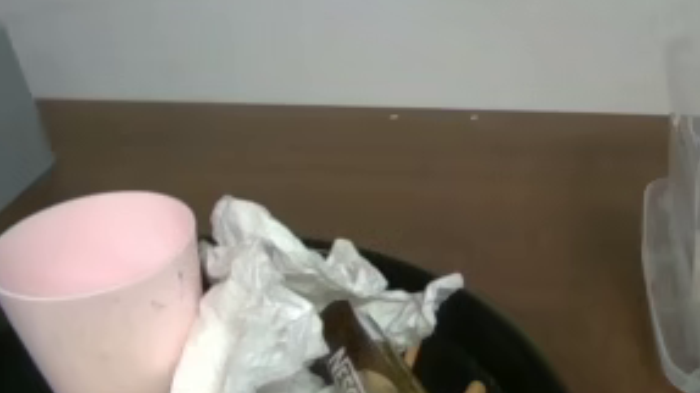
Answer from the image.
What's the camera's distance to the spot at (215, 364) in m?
~0.313 meters

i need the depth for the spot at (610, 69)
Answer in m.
~0.580 meters

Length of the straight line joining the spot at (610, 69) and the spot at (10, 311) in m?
~0.443 meters

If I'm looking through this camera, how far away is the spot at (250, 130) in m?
~0.631 meters

